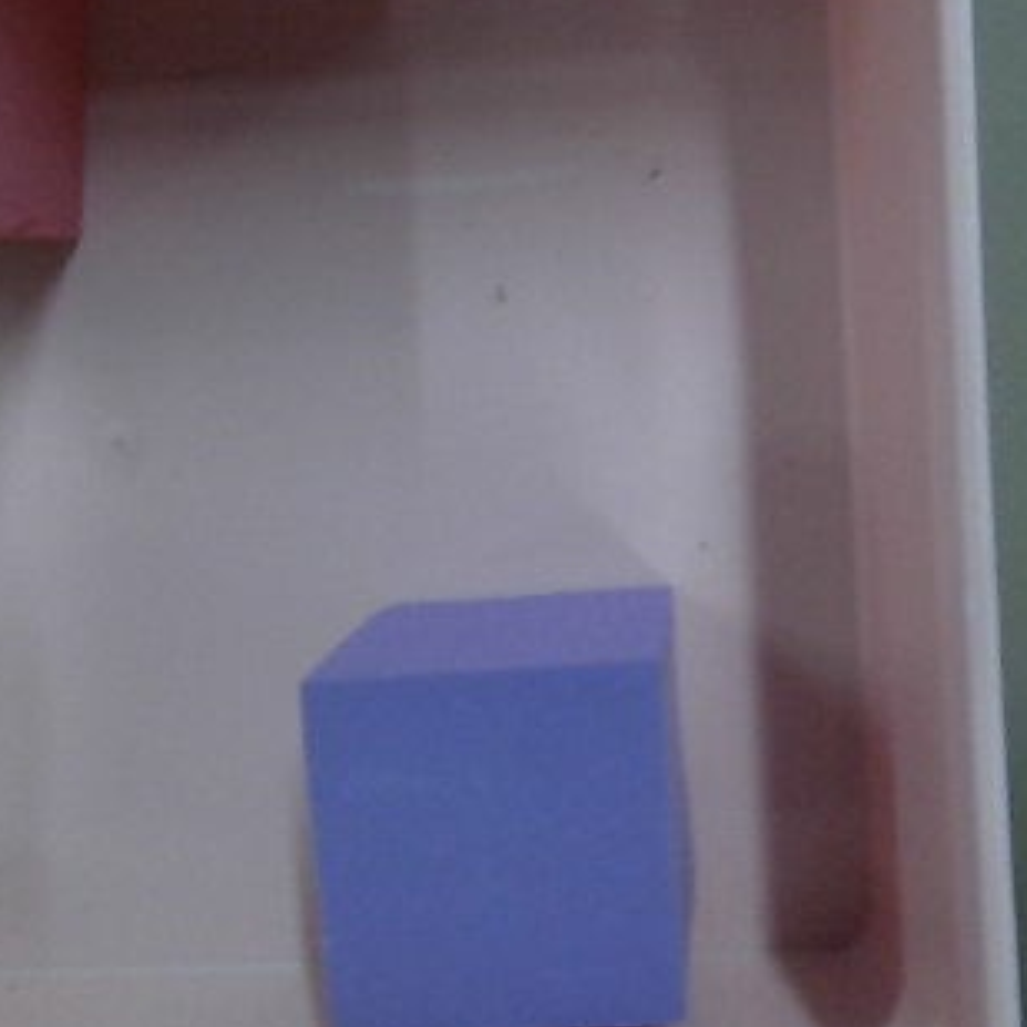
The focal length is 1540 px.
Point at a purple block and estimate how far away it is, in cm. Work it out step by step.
Position in the image: (496, 812)
Edge pixels: (311, 829), (685, 804)
Size in the image = sqrt((685 - 311)**2 + (829 - 804)**2) = 375 px
True size ~ 6.3 cm
Distance from the camera = focal length * true size / size in the image = 1540 * 6.3 / 375 = 25.9 cm
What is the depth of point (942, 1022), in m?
0.250
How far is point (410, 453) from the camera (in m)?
0.317
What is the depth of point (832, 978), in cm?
30.5
